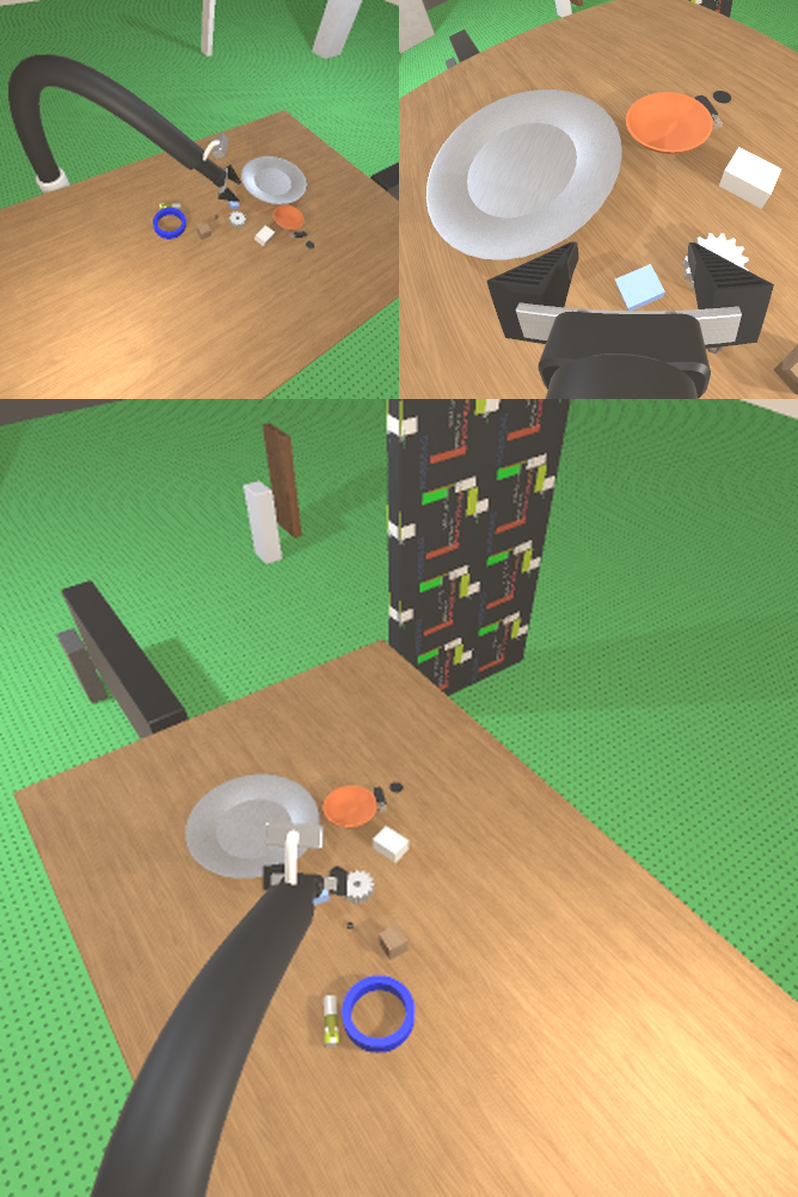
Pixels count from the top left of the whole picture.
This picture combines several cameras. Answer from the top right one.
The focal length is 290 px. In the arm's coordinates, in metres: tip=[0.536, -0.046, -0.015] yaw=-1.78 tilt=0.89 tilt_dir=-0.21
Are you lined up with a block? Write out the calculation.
Block: at (639, 287)
Going straight down, the gripper lands at: (635, 273)
Gap right in the picture ≈ 0.003 m
Gap up in the picture ≈ -0.011 m
Picture right, in the arm's axes = (cos(yaw), sin(yaw)) = (cos(-1.78), sin(-1.78)) = (-0.208, -0.978)
Picture up, in the arm's axes = (-sin(yaw), cos(yaw)) = (0.978, -0.208)
Move = gap right × picture right + gap up × picture up = 0.003 × (-0.208, -0.978) + (-0.011) × (0.978, -0.208) = (-0.011, -0.001) m
New position = tip + move = (0.536, -0.046) + (-0.011, -0.001) = (0.525, -0.047) m
Distance to move = √((-0.011)² + (-0.001)²) = 0.011 m
Lined up (within 0.02 m)? 0.011 < 0.02, so yes
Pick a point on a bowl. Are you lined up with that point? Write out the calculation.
Bowl: at (669, 122)
Going straight down, the gripper lands at: (635, 273)
Gap right in the picture ≈ 0.036 m
Gap up in the picture ≈ 0.175 m
Picture right, in the arm's axes = (cos(yaw), sin(yaw)) = (cos(-1.78), sin(-1.78)) = (-0.208, -0.978)
Picture up, in the arm's axes = (-sin(yaw), cos(yaw)) = (0.978, -0.208)
Move = gap right × picture right + gap up × picture up = 0.036 × (-0.208, -0.978) + 0.175 × (0.978, -0.208) = (0.164, -0.072) m
New position = tip + move = (0.536, -0.046) + (0.164, -0.072) = (0.700, -0.118) m
Distance to move = √(0.164² + (-0.072)²) = 0.179 m
Lined up (within 0.02 m)? 0.179 ≥ 0.02, so no
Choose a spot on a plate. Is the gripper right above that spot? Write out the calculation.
Plate: at (524, 173)
Going straight down, the gripper lands at: (635, 273)
Gap right in the picture ≈ -0.117 m
Gap up in the picture ≈ 0.104 m
Picture right, in the arm's axes = (cos(yaw), sin(yaw)) = (cos(-1.78), sin(-1.78)) = (-0.208, -0.978)
Picture up, in the arm's axes = (-sin(yaw), cos(yaw)) = (0.978, -0.208)
Move = gap right × picture right + gap up × picture up = -0.117 × (-0.208, -0.978) + 0.104 × (0.978, -0.208) = (0.126, 0.093) m
New position = tip + move = (0.536, -0.046) + (0.126, 0.093) = (0.662, 0.047) m
Distance to move = √(0.126² + 0.093²) = 0.157 m
Lined up (within 0.02 m)? 0.157 ≥ 0.02, so no
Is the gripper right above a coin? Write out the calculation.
Coin: at (722, 97)
Going straight down, the gripper lands at: (635, 273)
Gap right in the picture ≈ 0.107 m
Gap up in the picture ≈ 0.226 m
Picture right, in the arm's axes = (cos(yaw), sin(yaw)) = (cos(-1.78), sin(-1.78)) = (-0.208, -0.978)
Picture up, in the arm's axes = (-sin(yaw), cos(yaw)) = (0.978, -0.208)
Move = gap right × picture right + gap up × picture up = 0.107 × (-0.208, -0.978) + 0.226 × (0.978, -0.208) = (0.199, -0.152) m
New position = tip + move = (0.536, -0.046) + (0.199, -0.152) = (0.735, -0.198) m
Distance to move = √(0.199² + (-0.152)²) = 0.250 m
Lined up (within 0.02 m)? 0.250 ≥ 0.02, so no
